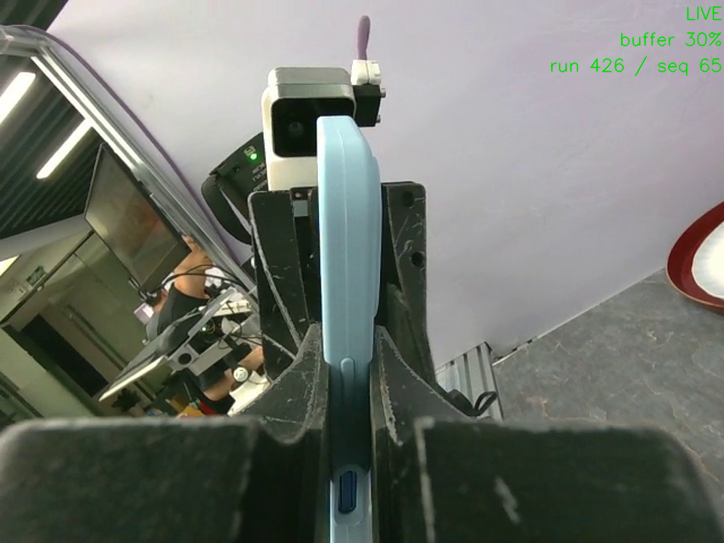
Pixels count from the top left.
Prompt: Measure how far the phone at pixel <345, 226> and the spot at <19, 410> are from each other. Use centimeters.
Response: 525.9

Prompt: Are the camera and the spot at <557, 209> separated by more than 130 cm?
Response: no

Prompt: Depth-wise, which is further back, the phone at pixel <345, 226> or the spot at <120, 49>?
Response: spot at <120, 49>

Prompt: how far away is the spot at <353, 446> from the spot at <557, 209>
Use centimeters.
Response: 71.9

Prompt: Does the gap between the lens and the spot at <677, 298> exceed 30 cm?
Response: yes

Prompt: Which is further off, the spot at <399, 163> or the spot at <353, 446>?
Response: spot at <399, 163>

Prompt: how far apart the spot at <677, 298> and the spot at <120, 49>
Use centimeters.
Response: 95.2

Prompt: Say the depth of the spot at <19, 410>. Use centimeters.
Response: 408.7

